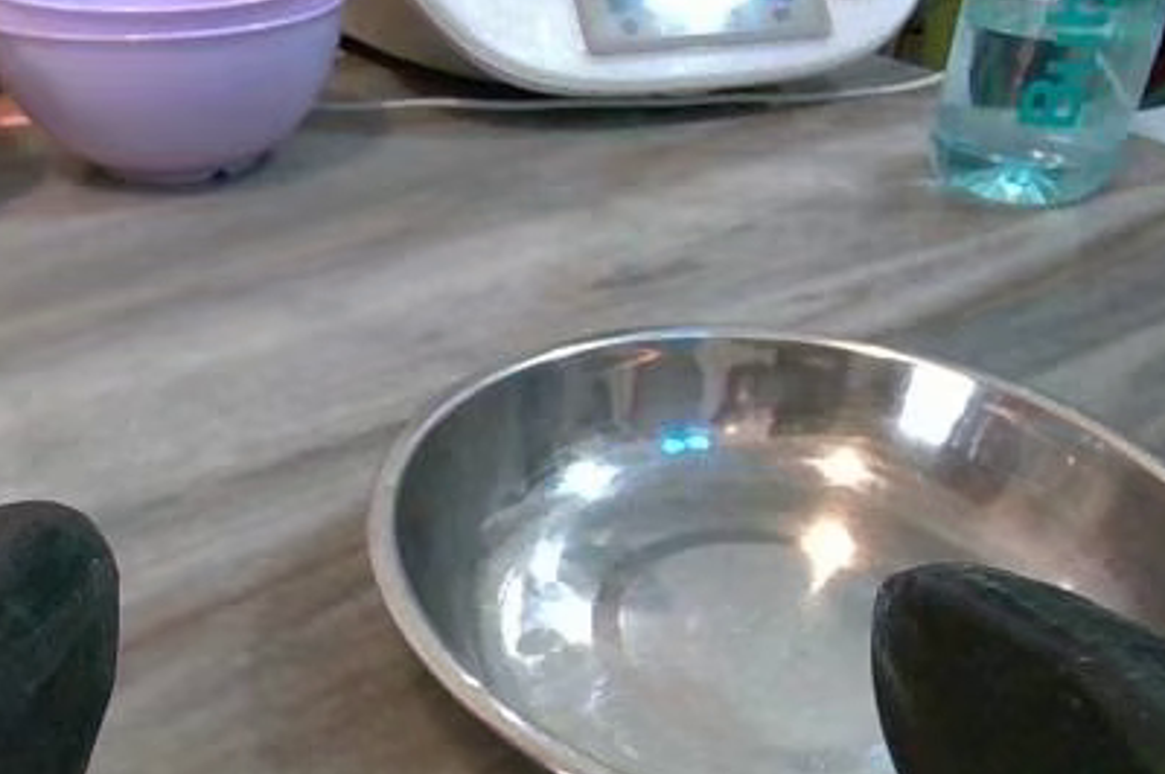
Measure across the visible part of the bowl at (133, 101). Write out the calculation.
True size ≈ 10.5 cm
Edges: (25, 107), (319, 91)
Apparent size = √((319 − 25)² + (107 − 91)²) = 294 px
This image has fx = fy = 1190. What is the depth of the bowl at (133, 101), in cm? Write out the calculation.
Distance from the camera = focal length × true size ÷ apparent size = 1190 × 10.5 ÷ 294 = 42.5 cm
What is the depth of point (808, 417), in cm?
27.1
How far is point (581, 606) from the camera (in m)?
0.23
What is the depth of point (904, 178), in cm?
43.5
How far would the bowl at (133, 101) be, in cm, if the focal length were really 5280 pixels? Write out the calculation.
Distance from the camera = focal length × true size ÷ apparent size = 5280 × 10.5 ÷ 294 = 188.6 cm
